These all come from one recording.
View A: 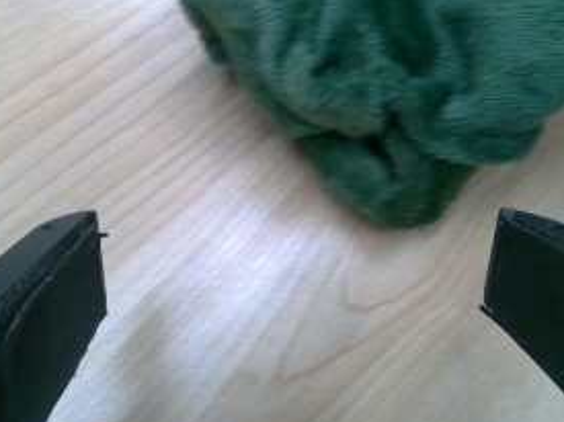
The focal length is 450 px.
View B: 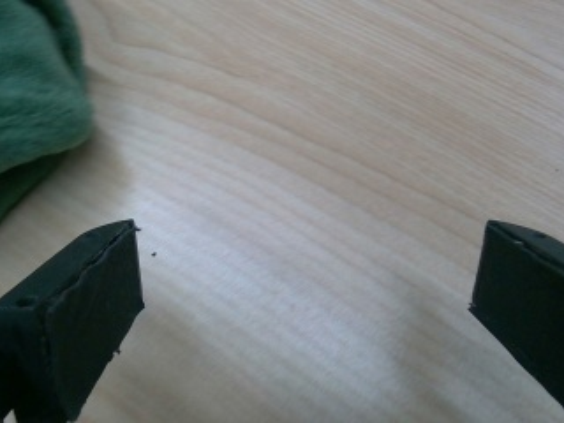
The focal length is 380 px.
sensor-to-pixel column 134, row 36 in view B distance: 17 cm
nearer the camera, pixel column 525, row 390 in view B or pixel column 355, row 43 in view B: Pixel column 525, row 390 in view B
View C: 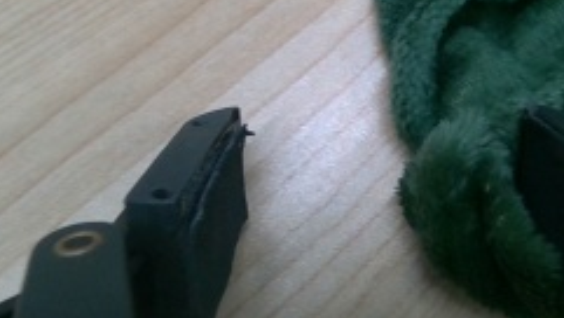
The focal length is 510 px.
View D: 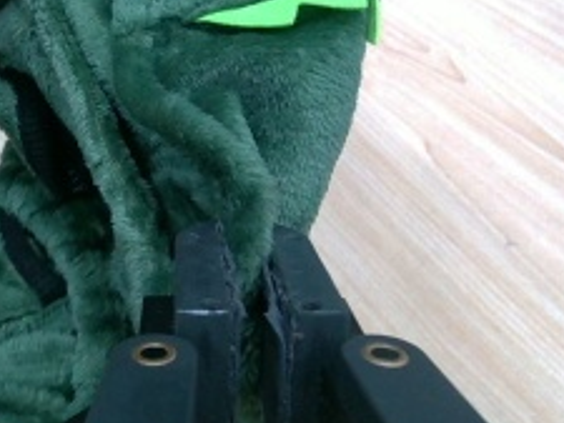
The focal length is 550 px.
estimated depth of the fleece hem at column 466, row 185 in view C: 8 cm
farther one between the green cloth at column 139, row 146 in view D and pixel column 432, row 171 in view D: Pixel column 432, row 171 in view D
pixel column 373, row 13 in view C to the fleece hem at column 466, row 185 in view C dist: 6 cm
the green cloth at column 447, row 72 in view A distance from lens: 12 cm
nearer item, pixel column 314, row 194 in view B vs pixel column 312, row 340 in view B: Pixel column 312, row 340 in view B
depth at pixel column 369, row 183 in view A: 13 cm
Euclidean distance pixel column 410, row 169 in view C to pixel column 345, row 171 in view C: 2 cm
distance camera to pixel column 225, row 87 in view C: 12 cm
